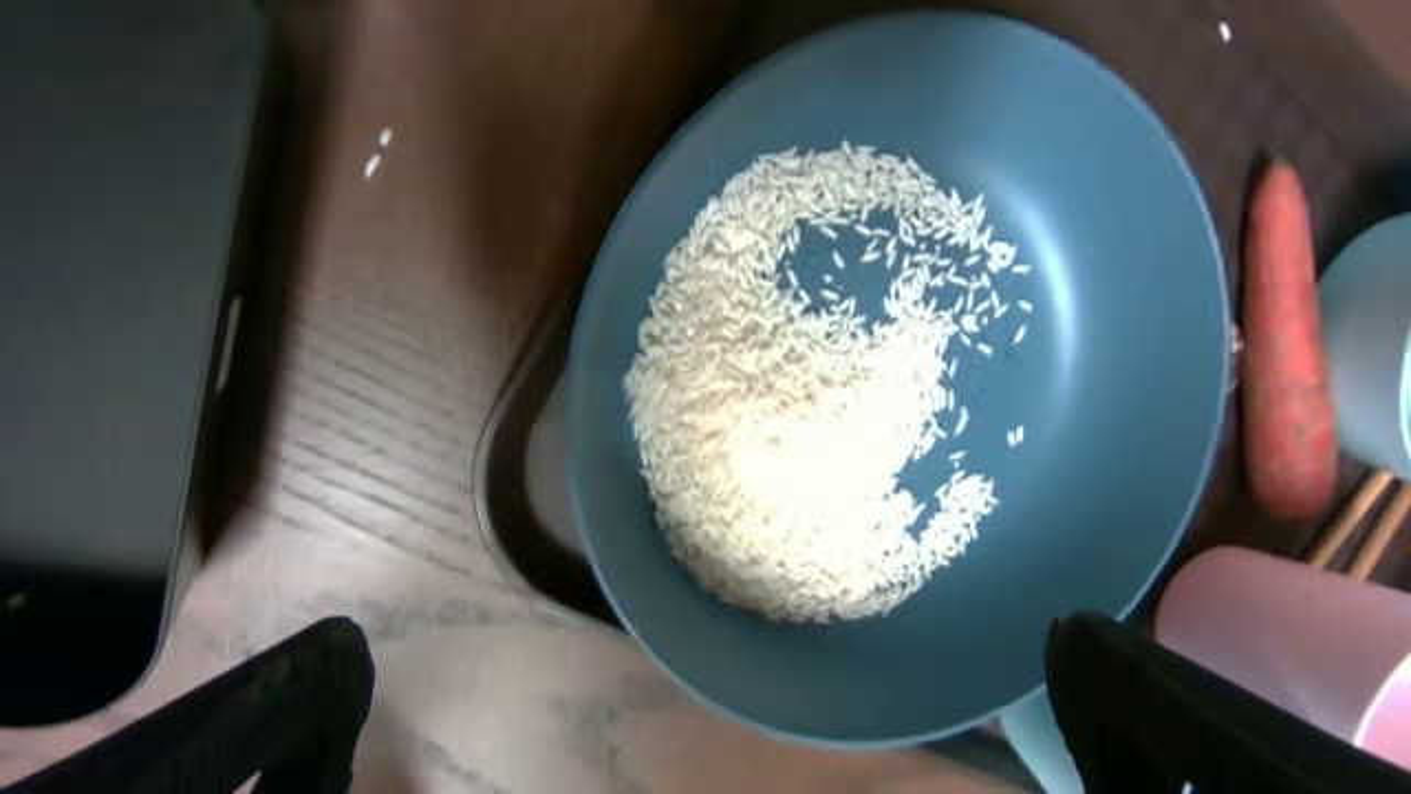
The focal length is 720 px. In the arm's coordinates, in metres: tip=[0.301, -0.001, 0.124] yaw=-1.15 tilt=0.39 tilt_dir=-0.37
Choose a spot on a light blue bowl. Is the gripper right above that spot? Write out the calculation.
Light blue bowl: at (1363, 287)
Spot straight below the gripper: (604, 464)
Gap right in the image ~ 0.278 m
Gap up in the image ~ 0.046 m
Image right, in the arm's axes = (cos(yaw), sin(yaw)) = (cos(-1.15), sin(-1.15)) = (0.408, -0.913)
Image up, in the arm's axes = (-sin(yaw), cos(yaw)) = (0.913, 0.408)
Move = gap right * image right + gap up * image up = 0.278 * (0.408, -0.913) + 0.046 * (0.913, 0.408) = (0.155, -0.235) m
New position = tip + move = (0.301, -0.001) + (0.155, -0.235) = (0.456, -0.236) m
Distance to move = sqrt(0.155**2 + (-0.235)**2) = 0.282 m
Lined up (within 0.02 m)? 0.282 >= 0.02, so no
